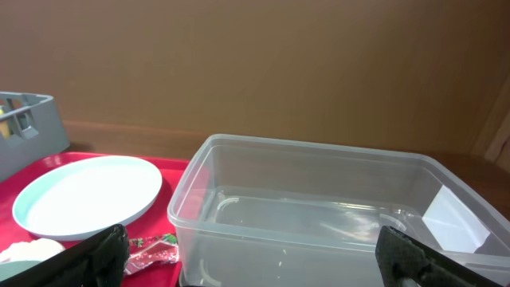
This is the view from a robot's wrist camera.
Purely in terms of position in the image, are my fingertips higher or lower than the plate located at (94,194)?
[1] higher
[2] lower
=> [2]
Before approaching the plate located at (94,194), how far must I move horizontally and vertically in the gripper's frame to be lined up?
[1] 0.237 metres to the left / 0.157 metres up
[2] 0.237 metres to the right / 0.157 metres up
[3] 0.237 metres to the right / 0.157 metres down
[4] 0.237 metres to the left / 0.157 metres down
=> [4]
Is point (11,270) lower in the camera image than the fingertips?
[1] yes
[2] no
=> [1]
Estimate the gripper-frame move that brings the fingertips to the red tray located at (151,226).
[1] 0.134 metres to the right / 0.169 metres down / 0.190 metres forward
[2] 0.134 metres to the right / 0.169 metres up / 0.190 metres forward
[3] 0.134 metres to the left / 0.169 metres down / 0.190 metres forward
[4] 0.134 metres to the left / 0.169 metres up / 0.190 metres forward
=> [3]
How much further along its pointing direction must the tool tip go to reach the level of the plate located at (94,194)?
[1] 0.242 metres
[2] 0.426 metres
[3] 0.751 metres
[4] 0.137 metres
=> [1]
